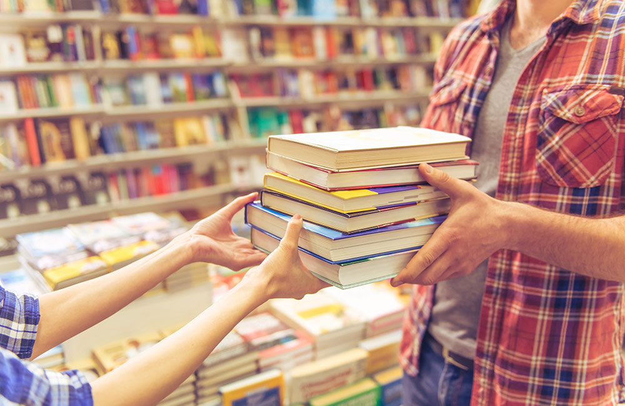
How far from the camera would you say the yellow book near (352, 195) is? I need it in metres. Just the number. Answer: 0.70
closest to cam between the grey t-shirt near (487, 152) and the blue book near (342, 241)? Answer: blue book
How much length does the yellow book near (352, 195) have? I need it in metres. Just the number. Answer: 0.21
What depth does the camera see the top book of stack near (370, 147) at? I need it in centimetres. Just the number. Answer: 71
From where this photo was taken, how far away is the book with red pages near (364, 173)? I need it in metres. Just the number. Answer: 0.72
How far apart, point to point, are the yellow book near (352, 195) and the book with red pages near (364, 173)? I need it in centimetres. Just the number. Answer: 4
